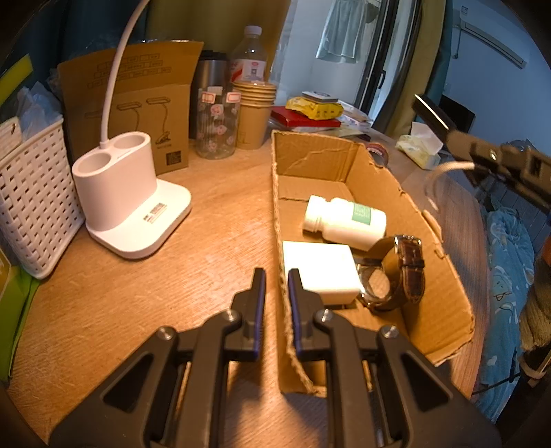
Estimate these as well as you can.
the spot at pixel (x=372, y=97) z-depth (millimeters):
973
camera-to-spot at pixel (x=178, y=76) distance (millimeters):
177
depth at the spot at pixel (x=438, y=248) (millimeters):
125
